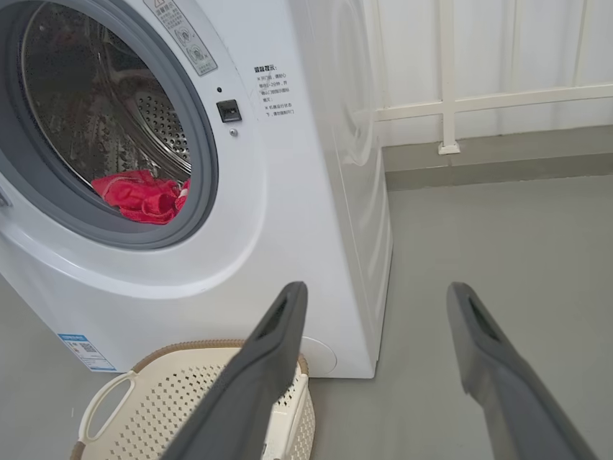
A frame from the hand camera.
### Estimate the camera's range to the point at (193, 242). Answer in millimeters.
525 millimeters

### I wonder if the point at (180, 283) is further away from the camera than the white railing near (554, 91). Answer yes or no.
no

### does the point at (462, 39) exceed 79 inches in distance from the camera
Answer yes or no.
no

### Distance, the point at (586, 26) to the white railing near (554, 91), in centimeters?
18.8 centimeters

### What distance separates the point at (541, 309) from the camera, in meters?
0.609 meters

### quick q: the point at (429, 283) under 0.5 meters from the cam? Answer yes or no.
no

